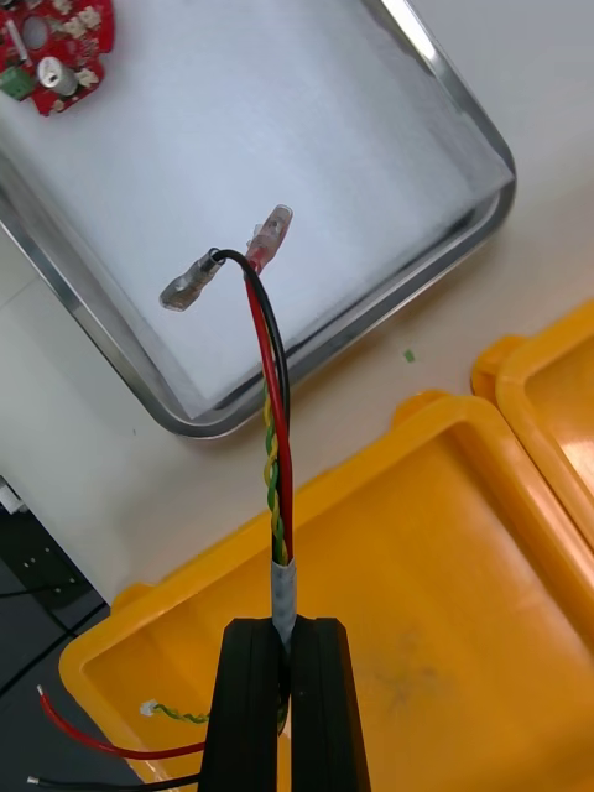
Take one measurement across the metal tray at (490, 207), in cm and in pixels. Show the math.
Actual size ≈ 25.7 cm
Opposite edges: (61, 301), (426, 27)
Size in the image = sqrt((426 - 61)^2 + (301 - 27)^2) = 456 px
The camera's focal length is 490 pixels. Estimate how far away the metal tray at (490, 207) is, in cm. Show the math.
Depth = focal length * actual size / size in the image = 490 * 25.7 / 456 = 27.6 cm
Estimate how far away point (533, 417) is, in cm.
25.4
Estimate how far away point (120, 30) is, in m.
0.30
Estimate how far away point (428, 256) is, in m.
0.29
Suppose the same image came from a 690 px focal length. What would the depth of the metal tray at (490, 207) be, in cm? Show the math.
Depth = focal length * actual size / size in the image = 690 * 25.7 / 456 = 38.9 cm
